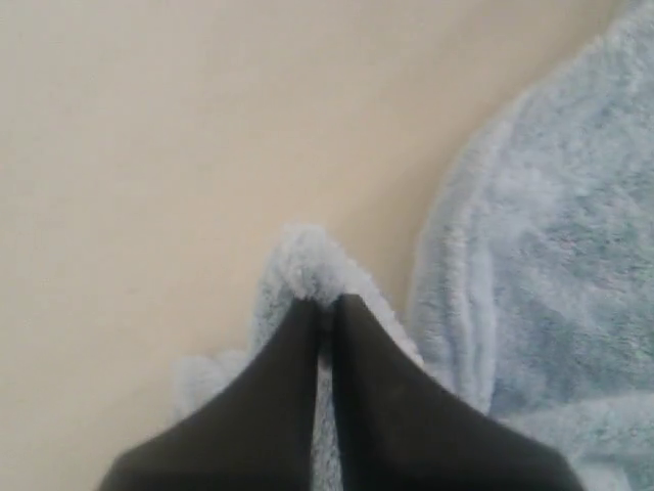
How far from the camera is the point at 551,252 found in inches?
7.08

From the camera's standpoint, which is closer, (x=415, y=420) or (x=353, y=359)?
(x=415, y=420)

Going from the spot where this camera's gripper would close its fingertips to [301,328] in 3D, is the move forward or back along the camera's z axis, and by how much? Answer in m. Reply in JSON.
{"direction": "back", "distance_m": 0.023}

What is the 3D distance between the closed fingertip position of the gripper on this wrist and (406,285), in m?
0.093

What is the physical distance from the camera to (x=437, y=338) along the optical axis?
0.185 meters

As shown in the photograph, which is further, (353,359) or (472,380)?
(472,380)

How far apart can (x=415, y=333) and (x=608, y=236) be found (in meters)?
0.075

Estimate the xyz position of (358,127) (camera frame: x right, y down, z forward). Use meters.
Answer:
(0.014, -0.040, 0.209)

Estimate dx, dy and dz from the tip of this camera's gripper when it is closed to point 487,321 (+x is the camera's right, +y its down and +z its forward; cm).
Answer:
(5.8, 0.4, 6.5)

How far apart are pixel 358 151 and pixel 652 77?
0.342 feet

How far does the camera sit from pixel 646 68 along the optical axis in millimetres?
165

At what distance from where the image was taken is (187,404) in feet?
0.796

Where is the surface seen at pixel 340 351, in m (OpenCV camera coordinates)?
(0.003, 0.025, 0.098)

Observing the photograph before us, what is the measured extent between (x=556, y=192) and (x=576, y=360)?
0.060 meters

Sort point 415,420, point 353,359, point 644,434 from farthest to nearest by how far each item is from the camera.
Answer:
point 644,434 → point 353,359 → point 415,420

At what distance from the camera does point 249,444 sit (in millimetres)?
58

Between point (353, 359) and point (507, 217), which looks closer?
point (353, 359)

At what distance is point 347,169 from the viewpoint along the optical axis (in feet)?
0.695

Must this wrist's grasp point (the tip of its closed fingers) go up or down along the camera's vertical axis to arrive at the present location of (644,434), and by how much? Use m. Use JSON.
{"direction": "down", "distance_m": 0.040}

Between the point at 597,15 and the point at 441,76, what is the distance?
0.179 feet

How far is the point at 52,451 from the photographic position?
285 mm

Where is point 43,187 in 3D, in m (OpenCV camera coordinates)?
(-0.152, -0.019, 0.273)

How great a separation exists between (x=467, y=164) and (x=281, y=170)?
0.265ft

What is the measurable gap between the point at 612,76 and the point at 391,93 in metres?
0.077

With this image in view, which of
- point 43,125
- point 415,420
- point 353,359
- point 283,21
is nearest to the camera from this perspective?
point 415,420

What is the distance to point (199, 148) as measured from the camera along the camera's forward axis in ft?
0.776

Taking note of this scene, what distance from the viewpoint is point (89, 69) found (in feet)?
0.839
